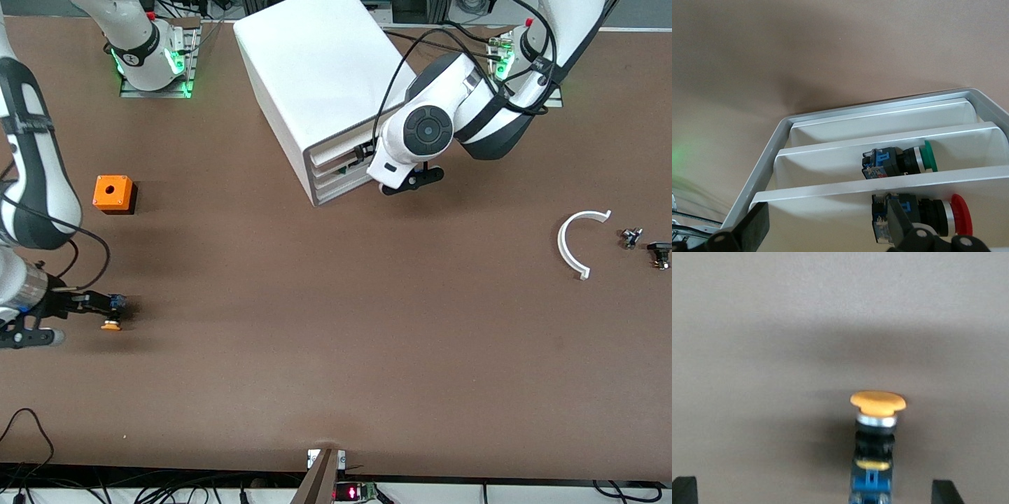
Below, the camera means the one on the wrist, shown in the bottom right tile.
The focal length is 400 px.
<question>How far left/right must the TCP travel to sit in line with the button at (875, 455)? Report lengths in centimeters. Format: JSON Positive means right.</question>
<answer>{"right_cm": 3.3}</answer>
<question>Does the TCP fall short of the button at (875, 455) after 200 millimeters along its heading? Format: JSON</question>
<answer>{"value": false}</answer>
